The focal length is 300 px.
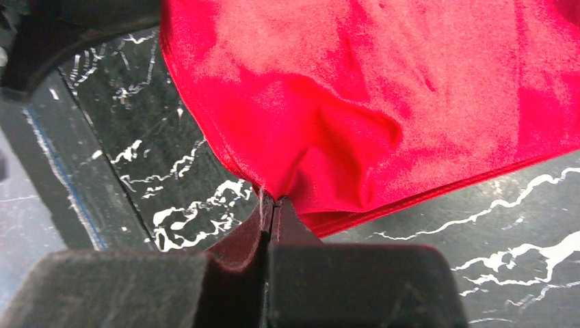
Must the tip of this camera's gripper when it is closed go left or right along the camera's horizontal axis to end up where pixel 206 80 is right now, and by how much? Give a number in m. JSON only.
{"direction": "left", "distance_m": 0.042}

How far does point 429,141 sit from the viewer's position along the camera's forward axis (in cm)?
16.5

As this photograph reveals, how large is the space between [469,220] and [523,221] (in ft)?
0.087

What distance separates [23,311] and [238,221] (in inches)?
8.20

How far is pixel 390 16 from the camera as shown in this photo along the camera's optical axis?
165 millimetres

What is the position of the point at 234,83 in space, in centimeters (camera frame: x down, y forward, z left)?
(-5.0, 17.5, 3.3)

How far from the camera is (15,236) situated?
363 millimetres

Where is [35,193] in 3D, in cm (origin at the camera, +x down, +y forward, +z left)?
(2.9, 32.9, 28.6)

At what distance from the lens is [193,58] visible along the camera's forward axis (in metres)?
0.175

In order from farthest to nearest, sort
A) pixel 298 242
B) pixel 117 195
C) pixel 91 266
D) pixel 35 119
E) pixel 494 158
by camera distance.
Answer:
pixel 35 119 > pixel 117 195 > pixel 494 158 > pixel 298 242 > pixel 91 266

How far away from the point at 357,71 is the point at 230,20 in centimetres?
8.2

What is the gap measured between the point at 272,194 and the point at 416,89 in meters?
0.098

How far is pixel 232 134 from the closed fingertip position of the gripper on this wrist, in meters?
0.048

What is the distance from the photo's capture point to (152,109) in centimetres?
24.5

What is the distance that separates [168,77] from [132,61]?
39mm

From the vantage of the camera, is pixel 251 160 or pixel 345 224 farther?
pixel 345 224

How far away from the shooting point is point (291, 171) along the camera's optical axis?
0.544 feet

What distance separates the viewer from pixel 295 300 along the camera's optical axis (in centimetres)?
3.0

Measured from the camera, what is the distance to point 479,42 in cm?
15.0

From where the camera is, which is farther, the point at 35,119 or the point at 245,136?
the point at 35,119

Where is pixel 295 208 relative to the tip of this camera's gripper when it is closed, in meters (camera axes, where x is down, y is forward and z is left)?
(0.005, 0.017, -0.011)

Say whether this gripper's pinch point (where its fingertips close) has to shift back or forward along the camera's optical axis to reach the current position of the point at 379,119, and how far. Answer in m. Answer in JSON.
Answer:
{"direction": "forward", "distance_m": 0.019}

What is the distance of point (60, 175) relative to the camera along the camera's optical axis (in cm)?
30.7

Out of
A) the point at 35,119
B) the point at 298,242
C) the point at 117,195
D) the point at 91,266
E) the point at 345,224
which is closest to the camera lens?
the point at 91,266

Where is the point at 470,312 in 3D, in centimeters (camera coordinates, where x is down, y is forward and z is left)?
(9.2, 18.4, -11.3)

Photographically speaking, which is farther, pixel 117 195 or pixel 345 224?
pixel 117 195

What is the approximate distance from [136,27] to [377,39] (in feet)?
0.498
